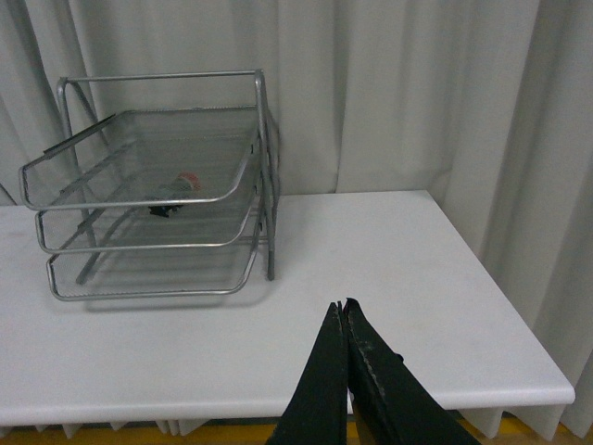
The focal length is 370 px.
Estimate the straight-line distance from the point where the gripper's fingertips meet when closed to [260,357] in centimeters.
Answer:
33.5

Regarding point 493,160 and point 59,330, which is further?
point 493,160

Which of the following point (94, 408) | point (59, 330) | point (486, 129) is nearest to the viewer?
point (94, 408)

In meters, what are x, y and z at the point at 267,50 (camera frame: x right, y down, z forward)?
(-0.048, -0.287, 0.597)

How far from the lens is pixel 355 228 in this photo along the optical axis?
0.631m

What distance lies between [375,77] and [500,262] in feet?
1.562

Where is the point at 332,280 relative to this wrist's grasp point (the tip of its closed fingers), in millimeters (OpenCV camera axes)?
(41, 52, 415)

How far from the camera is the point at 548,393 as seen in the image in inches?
14.10

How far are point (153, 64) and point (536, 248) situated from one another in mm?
776

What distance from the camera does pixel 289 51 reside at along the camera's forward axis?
58.8 centimetres

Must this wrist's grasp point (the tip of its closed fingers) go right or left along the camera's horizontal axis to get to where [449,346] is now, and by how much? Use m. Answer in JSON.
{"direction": "right", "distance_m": 0.164}

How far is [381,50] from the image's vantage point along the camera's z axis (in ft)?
1.962

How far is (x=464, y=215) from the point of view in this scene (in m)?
0.693

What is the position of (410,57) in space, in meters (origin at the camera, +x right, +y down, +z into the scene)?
(0.187, -0.281, 0.608)

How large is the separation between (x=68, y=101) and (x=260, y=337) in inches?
18.37

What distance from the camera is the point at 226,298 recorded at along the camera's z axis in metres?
0.487

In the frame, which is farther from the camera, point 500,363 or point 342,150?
point 342,150

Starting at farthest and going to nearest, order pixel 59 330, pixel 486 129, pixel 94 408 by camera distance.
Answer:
pixel 486 129 > pixel 59 330 > pixel 94 408

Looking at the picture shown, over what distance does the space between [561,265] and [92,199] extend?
83.6 cm

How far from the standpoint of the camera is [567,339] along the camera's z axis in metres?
0.789

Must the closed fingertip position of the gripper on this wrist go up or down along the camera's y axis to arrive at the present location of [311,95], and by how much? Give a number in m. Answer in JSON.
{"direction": "up", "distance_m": 0.248}

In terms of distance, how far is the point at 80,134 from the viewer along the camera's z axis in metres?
0.502

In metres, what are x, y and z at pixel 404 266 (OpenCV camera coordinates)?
(0.157, 0.058, 0.541)

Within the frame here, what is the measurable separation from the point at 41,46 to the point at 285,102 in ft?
1.266

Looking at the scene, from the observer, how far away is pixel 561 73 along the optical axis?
591mm
